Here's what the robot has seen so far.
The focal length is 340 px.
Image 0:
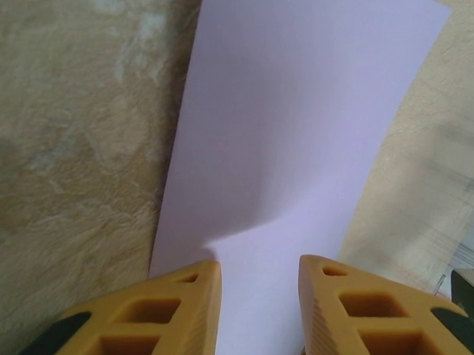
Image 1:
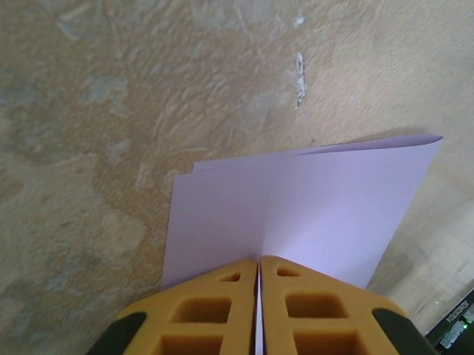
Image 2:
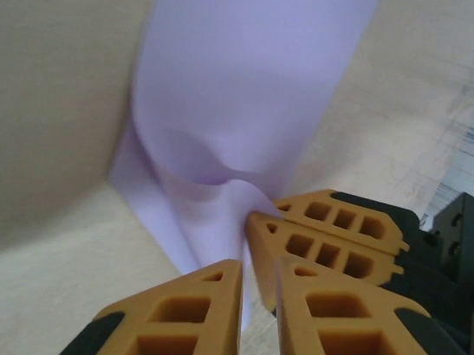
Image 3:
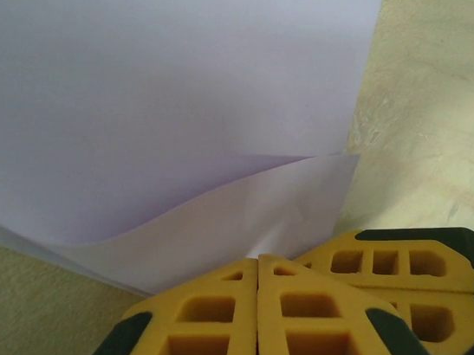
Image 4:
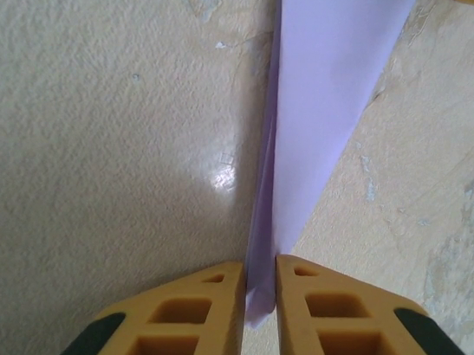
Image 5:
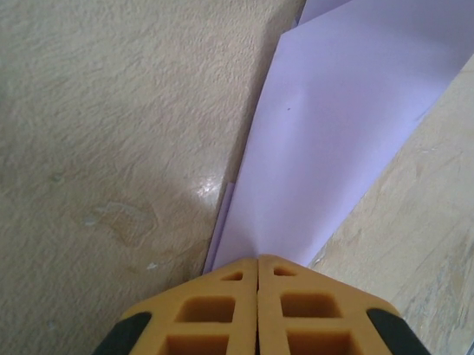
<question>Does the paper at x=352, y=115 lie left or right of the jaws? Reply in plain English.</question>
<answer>Pretty sure it's right.</answer>
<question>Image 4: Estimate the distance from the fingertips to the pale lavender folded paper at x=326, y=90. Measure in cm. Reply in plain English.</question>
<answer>Distance is 5.4 cm.</answer>
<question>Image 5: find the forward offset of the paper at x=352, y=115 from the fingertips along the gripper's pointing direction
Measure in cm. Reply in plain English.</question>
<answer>Approx. 1.5 cm.</answer>
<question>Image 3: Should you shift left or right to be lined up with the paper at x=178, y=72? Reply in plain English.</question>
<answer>Pretty sure it's left.</answer>
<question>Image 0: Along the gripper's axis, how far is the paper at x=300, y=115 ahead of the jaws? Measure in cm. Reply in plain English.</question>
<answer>It's 1.4 cm.</answer>
